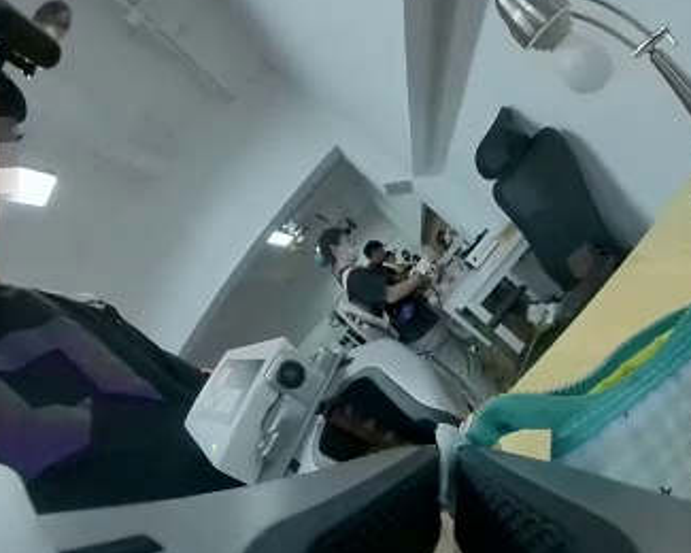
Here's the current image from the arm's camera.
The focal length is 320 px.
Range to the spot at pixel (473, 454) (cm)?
about 9.3 cm
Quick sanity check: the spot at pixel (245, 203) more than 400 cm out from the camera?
no
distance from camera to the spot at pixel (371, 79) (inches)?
about 54.1 in
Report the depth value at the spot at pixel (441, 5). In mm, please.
about 785 mm
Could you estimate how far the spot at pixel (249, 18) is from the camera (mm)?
about 1936 mm
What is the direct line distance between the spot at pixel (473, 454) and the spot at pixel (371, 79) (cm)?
about 160.5 cm
